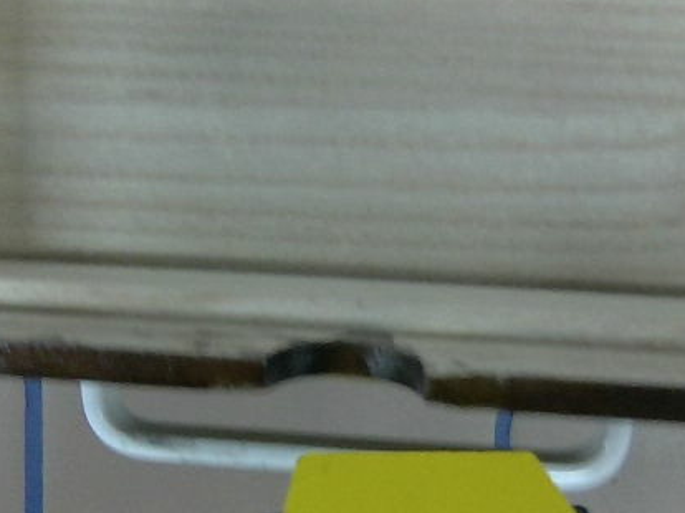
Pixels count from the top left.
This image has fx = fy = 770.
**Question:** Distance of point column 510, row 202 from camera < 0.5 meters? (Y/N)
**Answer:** Y

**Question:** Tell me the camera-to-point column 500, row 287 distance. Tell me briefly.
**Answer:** Point column 500, row 287 sits 0.250 meters from the camera.

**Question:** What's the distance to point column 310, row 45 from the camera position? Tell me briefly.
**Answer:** The camera sees point column 310, row 45 at a depth of 0.251 meters.

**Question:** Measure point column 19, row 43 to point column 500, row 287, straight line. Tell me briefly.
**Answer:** The distance from point column 19, row 43 to point column 500, row 287 is 0.179 meters.

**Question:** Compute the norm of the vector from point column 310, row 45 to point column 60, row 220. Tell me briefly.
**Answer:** Taking depth into account, point column 310, row 45 and point column 60, row 220 are 0.104 meters apart.

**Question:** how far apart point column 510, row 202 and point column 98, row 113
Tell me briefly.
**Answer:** As the crow flies, point column 510, row 202 to point column 98, row 113 is 0.140 meters.

